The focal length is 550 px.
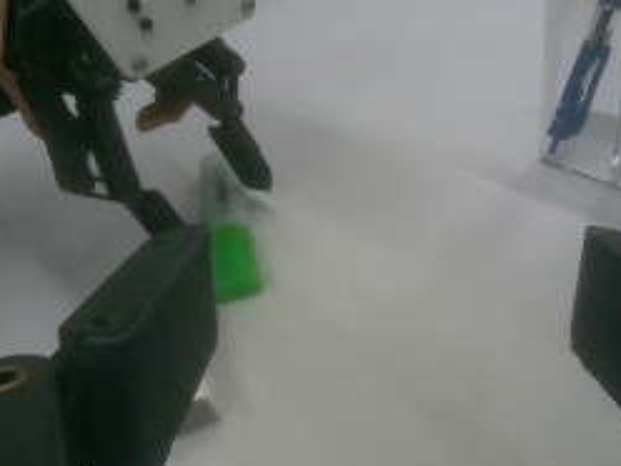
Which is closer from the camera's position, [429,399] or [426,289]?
[429,399]

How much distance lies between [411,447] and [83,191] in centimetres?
17.4

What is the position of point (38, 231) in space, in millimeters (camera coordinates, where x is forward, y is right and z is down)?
(344, -166, -1)

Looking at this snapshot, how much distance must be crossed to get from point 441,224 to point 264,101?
19.4 centimetres

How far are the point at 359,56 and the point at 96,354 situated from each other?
402 mm

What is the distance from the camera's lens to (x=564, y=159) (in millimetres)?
275

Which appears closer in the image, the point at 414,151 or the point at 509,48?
the point at 414,151

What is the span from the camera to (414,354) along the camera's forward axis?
22.0 cm

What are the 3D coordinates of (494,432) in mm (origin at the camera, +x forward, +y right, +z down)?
(189, 65, 70)

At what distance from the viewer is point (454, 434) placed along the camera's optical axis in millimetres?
192

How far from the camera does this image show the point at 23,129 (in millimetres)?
459

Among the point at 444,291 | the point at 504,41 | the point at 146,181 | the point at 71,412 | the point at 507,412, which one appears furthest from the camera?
the point at 504,41

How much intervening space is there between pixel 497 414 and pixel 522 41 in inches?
11.87

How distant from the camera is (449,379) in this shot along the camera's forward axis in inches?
8.19

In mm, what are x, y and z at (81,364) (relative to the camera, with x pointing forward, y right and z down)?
(66, -27, 16)

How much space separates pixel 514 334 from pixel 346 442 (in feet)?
0.26

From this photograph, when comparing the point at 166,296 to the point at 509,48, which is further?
the point at 509,48

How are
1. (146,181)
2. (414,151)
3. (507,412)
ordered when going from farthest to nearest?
(146,181) > (414,151) > (507,412)

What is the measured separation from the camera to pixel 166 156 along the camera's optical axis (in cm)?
37.8

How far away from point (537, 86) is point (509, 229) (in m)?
0.14

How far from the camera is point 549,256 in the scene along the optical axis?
0.785ft

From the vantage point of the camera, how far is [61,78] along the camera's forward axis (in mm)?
230

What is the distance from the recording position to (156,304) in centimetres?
7.3
